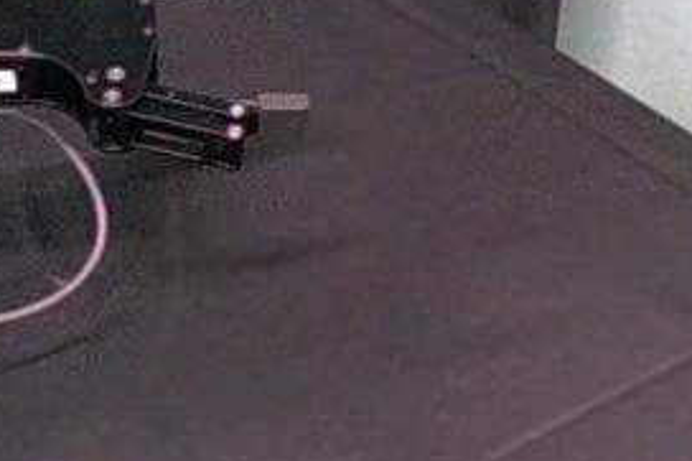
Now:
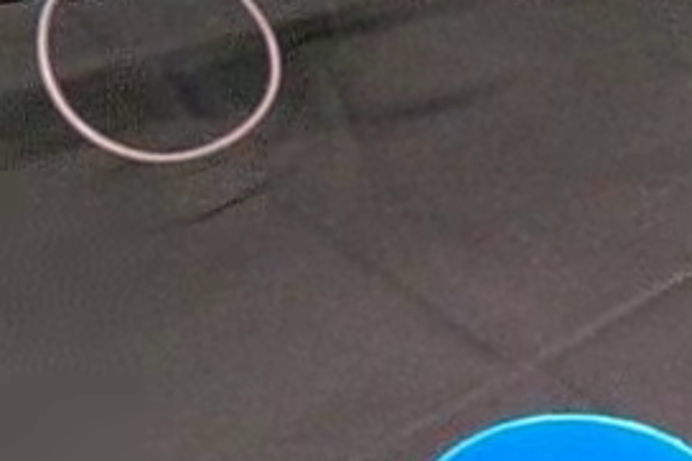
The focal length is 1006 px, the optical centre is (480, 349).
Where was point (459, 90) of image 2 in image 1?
[303, 242]
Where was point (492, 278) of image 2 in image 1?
[284, 460]
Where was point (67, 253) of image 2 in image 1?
out of view
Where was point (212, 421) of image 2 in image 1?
out of view
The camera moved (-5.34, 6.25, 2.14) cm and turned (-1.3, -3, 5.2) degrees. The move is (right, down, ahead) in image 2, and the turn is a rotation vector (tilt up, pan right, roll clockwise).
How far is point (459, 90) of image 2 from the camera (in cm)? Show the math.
In image 1: (303, 242)
Lens distortion: small
With the camera's turn undone = (303, 242) rotated by (1.3, 3, -5.2) degrees = (346, 234)
Shift in y = 234 − 90 = 144 px
Pixels from centre = 234 − 349 = -115 px
Depth = (focal length × move down − pixels from centre × move ahead) / shift = (1006 × 6.25 − (-115) × 2.14) / 144 = (6287.5 − (-246.1)) / 144 = 6533.6 / 144 = 45.4 cm
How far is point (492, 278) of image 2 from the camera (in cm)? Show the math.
In image 1: (284, 460)
Lens distortion: small
With the camera's turn undone = (284, 460) rotated by (1.3, 3, -5.2) degrees = (348, 451)
Shift in y = 451 − 278 = 173 px
Pixels from centre = 451 − 349 = 102 px
Depth = (focal length × move down − pixels from centre × move ahead) / shift = (1006 × 6.25 − 102 × 2.14) / 173 = (6287.5 − 218.28) / 173 = 6069.22 / 173 = 35.1 cm
